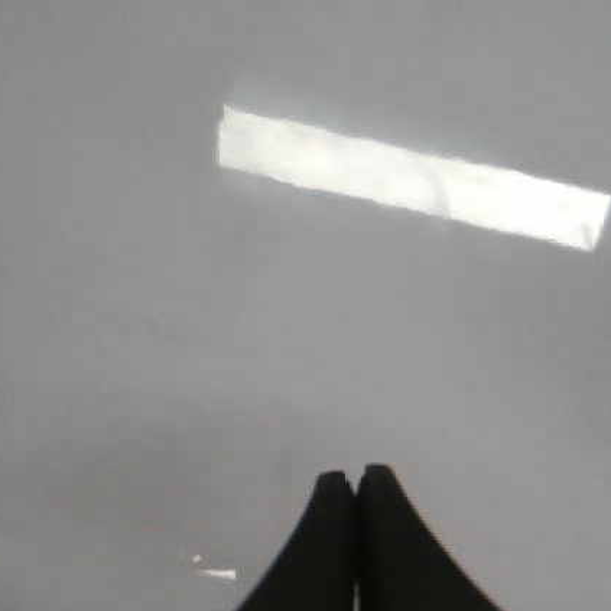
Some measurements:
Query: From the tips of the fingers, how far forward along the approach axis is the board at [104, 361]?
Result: The board at [104, 361]: 7.7 cm.
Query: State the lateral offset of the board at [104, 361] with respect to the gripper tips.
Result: 6.7 cm left.
